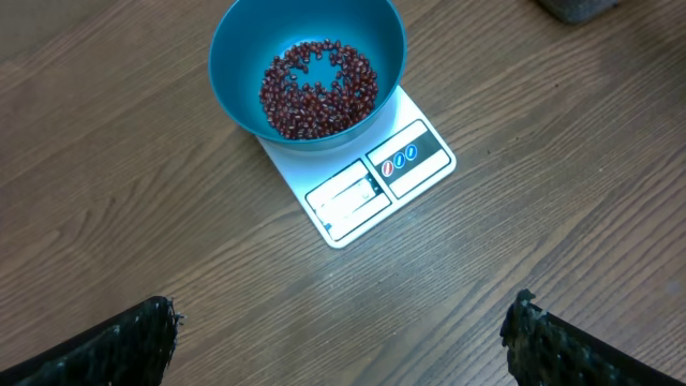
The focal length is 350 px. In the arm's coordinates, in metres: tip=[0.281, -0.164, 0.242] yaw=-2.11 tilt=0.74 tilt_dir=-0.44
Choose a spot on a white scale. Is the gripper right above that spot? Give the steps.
White scale: at (354, 181)
Where the gripper would land: (365, 300)
Offset right in the image: about -0.009 m
Offset up in the image: about 0.113 m
Image right, in the arm's axes = (cos(yaw), sin(yaw)) = (cos(-2.11), sin(-2.11)) = (-0.513, -0.858)
Image up, in the arm's axes = (-sin(yaw), cos(yaw)) = (0.858, -0.513)
Move = offset right * image right + offset up * image up = -0.009 * (-0.513, -0.858) + 0.113 * (0.858, -0.513) = (0.102, -0.050) m
New position = tip + move = (0.281, -0.164) + (0.102, -0.050) = (0.383, -0.214) m
Length of the move = sqrt(0.102^2 + (-0.050)^2) = 0.114 m
Lined up (within 0.02 m)? 0.114 >= 0.02, so no
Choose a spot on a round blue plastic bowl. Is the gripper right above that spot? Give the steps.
Round blue plastic bowl: at (265, 26)
Where the gripper would land: (365, 300)
Offset right in the image: about -0.093 m
Offset up in the image: about 0.257 m
Image right, in the arm's axes = (cos(yaw), sin(yaw)) = (cos(-2.11), sin(-2.11)) = (-0.513, -0.858)
Image up, in the arm's axes = (-sin(yaw), cos(yaw)) = (0.858, -0.513)
Move = offset right * image right + offset up * image up = -0.093 * (-0.513, -0.858) + 0.257 * (0.858, -0.513) = (0.268, -0.052) m
New position = tip + move = (0.281, -0.164) + (0.268, -0.052) = (0.549, -0.216) m
Length of the move = sqrt(0.268^2 + (-0.052)^2) = 0.273 m
Lined up (within 0.02 m)? 0.273 >= 0.02, so no
